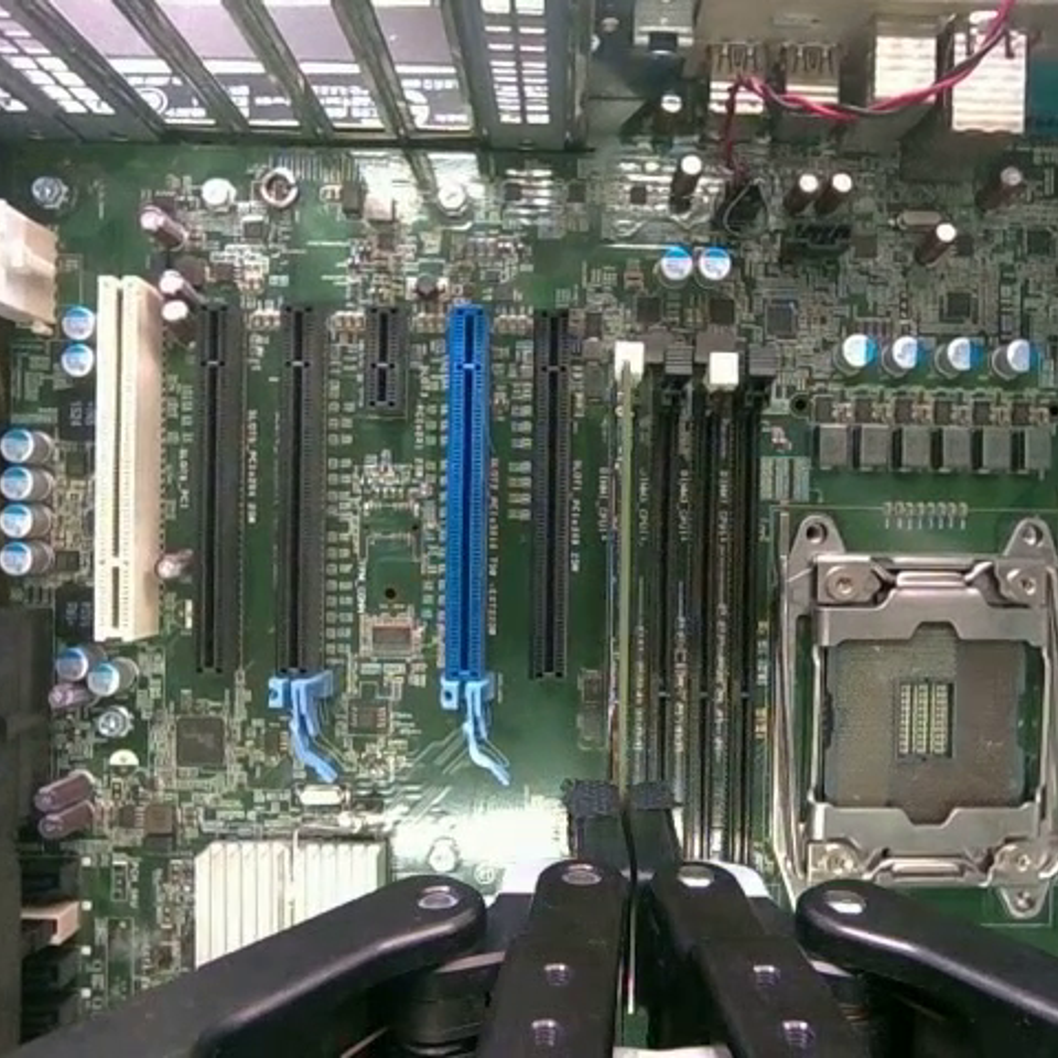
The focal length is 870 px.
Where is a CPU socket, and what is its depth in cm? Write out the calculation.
Location: (926, 750)
Edges: (930, 884), (933, 555)
Size in pixels = sqrt((933 - 930)**2 + (884 - 555)**2) = 329 px
Physical size ~ 8.3 cm
Distance from the camera = focal length * physical size / size in pixels = 870 * 8.3 / 329 = 21.9 cm
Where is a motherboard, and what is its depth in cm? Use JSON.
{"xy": [481, 483], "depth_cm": 21.4}
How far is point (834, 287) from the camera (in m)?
0.222
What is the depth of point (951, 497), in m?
0.223
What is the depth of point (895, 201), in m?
0.222
